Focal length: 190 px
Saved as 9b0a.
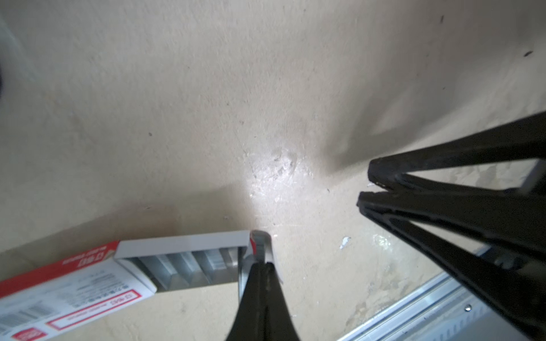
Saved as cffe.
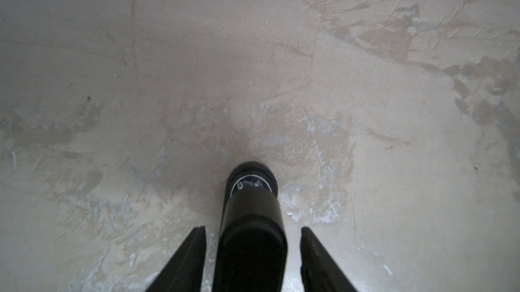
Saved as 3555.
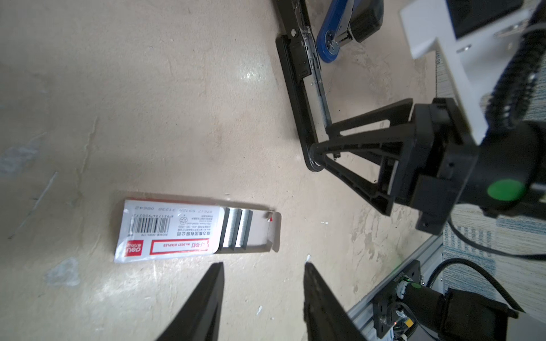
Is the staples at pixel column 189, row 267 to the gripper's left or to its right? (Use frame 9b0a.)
My answer: left.

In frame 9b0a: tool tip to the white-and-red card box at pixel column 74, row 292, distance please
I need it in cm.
I estimate 9.1cm.

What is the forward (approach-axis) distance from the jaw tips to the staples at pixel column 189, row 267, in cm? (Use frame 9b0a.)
It's 0.7cm.

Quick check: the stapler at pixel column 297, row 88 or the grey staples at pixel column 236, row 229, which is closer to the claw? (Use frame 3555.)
That would be the grey staples.

